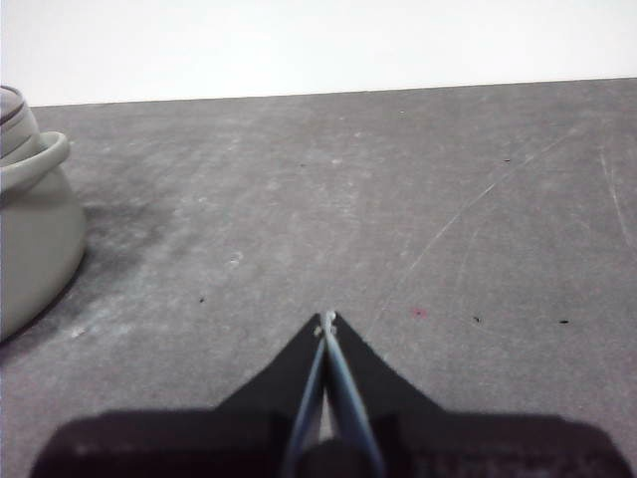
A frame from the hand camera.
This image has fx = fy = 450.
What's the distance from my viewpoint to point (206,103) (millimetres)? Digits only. 766
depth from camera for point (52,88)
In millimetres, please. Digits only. 825
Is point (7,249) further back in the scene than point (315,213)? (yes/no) no
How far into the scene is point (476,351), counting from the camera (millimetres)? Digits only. 270
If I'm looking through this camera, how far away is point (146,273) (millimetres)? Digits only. 369
